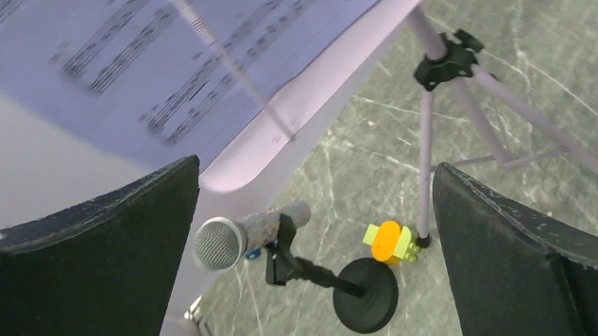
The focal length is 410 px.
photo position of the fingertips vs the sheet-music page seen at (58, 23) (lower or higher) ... lower
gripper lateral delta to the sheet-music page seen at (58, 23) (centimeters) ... 12.4 left
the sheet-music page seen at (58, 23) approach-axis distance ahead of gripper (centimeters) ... 7.5
